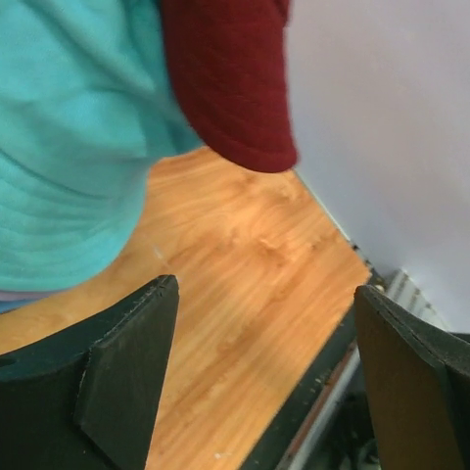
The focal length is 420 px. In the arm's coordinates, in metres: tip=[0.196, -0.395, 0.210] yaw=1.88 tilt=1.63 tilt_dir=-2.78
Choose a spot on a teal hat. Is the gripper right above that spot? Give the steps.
Teal hat: pixel (17, 119)
Going straight down, the gripper lands at: (70, 439)
Offset right in the picture ≈ -0.095 m
Offset up in the picture ≈ 0.031 m
Picture right, in the arm's axes = (cos(yaw), sin(yaw)) = (cos(1.88), sin(1.88)) = (-0.304, 0.953)
Picture up, in the arm's axes = (-sin(yaw), cos(yaw)) = (-0.953, -0.304)
Move = offset right × picture right + offset up × picture up = -0.095 × (-0.304, 0.953) + 0.031 × (-0.953, -0.304) = (-0.001, -0.100) m
Goal = tip + move = (0.196, -0.395) + (-0.001, -0.100) = (0.195, -0.495) m
Length of the move = √((-0.001)² + (-0.100)²) = 0.100 m
Lined up (within 0.02 m)? 0.100 ≥ 0.02, so no
